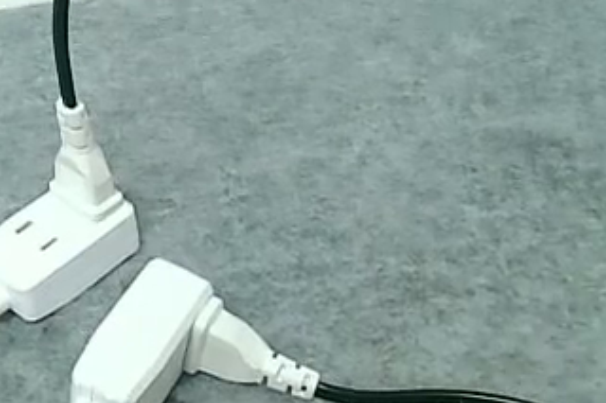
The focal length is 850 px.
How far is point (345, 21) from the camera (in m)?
0.396
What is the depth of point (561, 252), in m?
0.285
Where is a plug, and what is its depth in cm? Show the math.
Position in the image: (72, 235)
Endpoints: (27, 205), (124, 260)
Span in the image = √((124 - 27)² + (260 - 205)²) = 112 px
Physical span ≈ 3.6 cm
Distance = focal length · physical span / span in the image = 850 · 3.6 / 112 = 27.3 cm
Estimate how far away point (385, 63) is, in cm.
37.0
